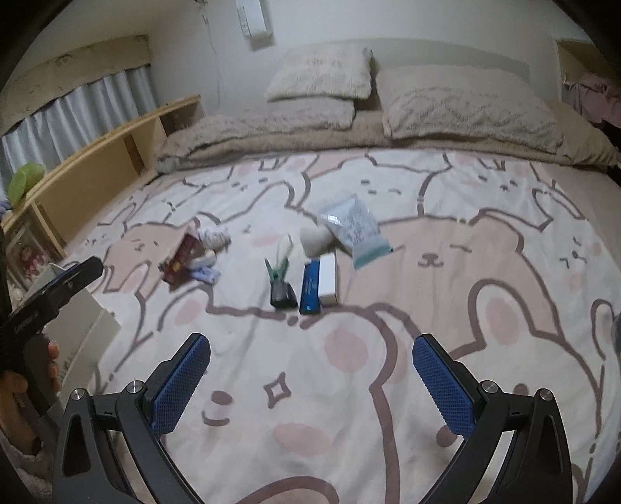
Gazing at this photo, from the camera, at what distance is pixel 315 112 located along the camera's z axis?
0.654 m

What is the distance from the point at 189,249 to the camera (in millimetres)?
326

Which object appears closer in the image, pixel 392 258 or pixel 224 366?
pixel 224 366

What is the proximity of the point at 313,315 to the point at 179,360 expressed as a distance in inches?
7.27

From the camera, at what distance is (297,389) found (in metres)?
0.195

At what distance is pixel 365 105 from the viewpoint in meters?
0.707

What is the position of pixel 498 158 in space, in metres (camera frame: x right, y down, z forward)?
(0.502, -0.294, 0.451)

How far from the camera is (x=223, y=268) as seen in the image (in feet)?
1.115

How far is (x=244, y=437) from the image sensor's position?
165mm

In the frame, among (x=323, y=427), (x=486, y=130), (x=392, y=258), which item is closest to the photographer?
(x=323, y=427)

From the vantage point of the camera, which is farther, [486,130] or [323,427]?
[486,130]

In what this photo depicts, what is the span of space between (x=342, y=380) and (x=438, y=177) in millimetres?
429

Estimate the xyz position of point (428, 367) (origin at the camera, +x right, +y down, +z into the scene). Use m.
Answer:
(0.051, 0.044, 0.090)

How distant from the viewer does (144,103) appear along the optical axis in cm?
89.1

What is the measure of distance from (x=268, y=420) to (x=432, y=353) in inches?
6.24

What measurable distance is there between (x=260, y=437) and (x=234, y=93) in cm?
136.2

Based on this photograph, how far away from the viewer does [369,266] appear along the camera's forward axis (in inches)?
11.74

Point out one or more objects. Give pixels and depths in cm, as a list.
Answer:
- pouch [355, 230]: 30.6 cm
- white box [327, 279]: 26.7 cm
- red box [180, 259]: 32.5 cm
